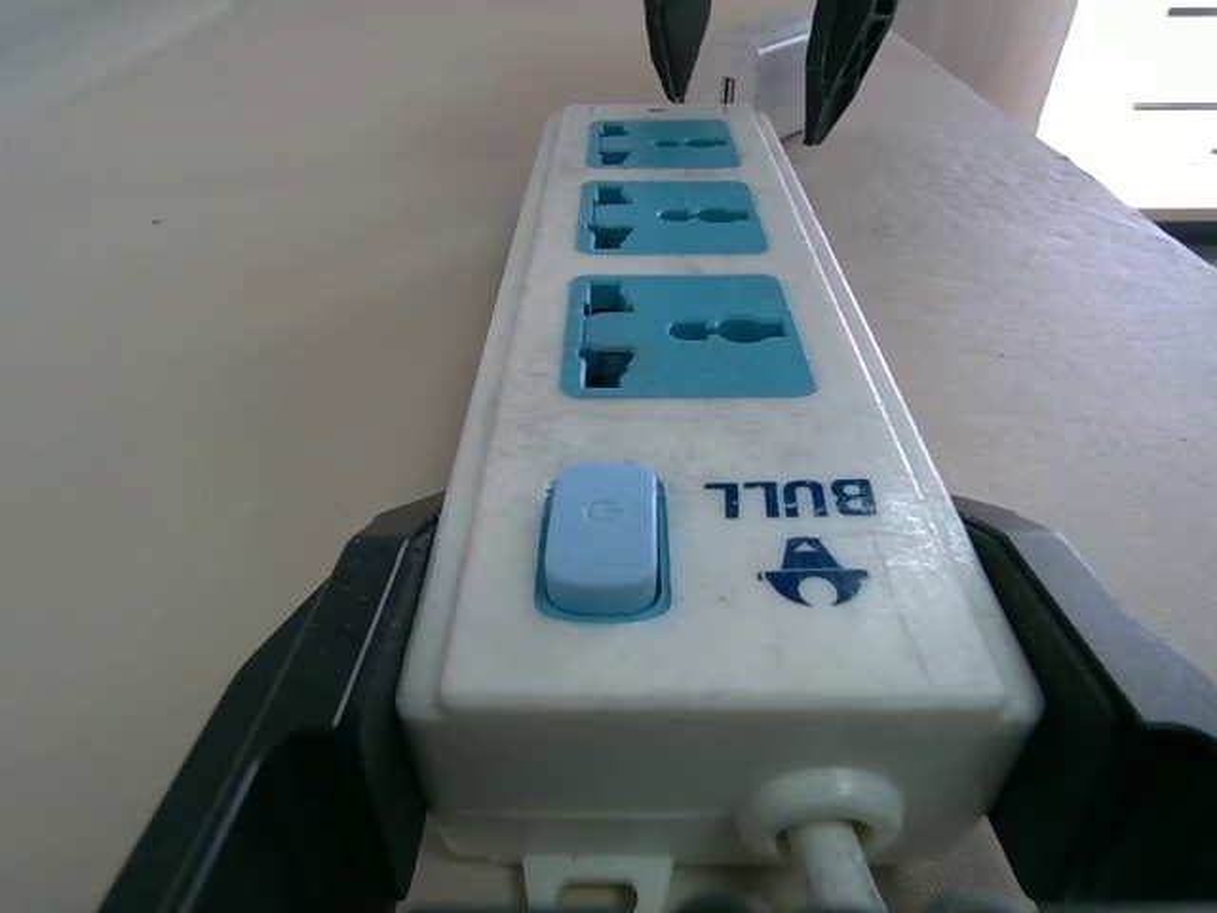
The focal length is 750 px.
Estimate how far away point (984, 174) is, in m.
0.232
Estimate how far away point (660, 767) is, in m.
0.066
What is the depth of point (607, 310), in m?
0.117
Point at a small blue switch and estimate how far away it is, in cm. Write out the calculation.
Location: (601, 543)
Endpoints: (542, 541), (660, 541)
Size in the image = 660 − 542 = 118 px
Real size ≈ 1.1 cm
Distance = focal length × real size / size in the image = 750 × 1.1 / 118 = 7.0 cm
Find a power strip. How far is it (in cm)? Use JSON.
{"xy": [712, 636], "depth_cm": 6.6}
